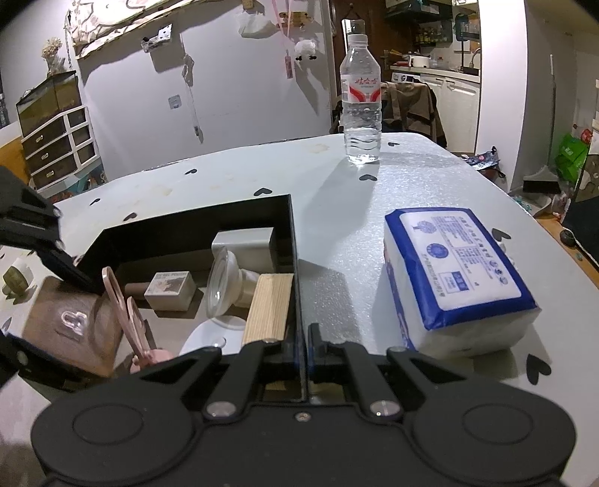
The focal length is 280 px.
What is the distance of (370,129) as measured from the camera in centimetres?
41.0

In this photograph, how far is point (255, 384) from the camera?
2.71 inches

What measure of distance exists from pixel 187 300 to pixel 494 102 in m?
1.845

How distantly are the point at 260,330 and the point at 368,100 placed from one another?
385 millimetres

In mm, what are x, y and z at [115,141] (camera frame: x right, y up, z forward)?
(-898, 558, 1004)

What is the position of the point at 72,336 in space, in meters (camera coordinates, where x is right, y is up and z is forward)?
(-0.158, -0.052, 0.135)

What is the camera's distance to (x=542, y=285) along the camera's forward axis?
199 millimetres

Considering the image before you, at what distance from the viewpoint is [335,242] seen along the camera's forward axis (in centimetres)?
28.3

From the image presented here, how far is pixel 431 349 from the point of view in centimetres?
14.8

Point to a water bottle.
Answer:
(361,109)

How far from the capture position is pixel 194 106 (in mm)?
986

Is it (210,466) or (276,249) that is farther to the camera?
(276,249)

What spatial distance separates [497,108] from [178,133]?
5.709 ft

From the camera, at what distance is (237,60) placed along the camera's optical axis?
0.886 m

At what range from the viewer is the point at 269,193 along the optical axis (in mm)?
385

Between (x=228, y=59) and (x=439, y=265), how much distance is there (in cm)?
114.7

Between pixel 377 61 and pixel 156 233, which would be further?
pixel 377 61

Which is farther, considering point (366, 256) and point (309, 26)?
point (309, 26)
